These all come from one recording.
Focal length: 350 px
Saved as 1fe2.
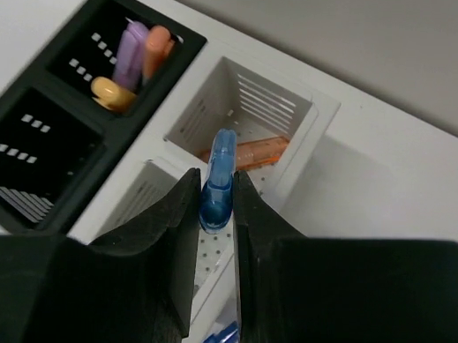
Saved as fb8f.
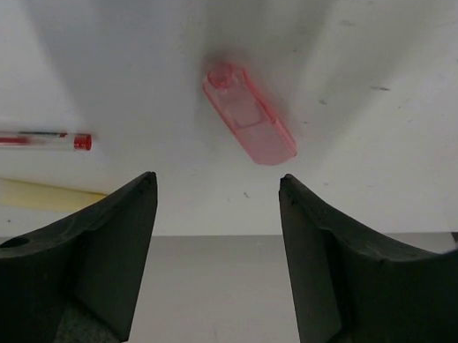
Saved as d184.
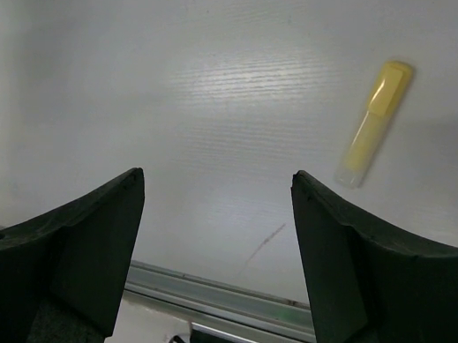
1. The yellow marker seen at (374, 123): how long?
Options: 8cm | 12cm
12cm
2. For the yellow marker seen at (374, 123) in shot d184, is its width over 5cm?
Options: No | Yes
No
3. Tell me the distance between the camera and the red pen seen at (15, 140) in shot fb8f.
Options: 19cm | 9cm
19cm
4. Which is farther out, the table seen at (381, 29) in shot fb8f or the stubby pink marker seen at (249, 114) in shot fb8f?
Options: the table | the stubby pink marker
the stubby pink marker
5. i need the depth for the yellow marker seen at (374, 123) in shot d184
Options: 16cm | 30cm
30cm
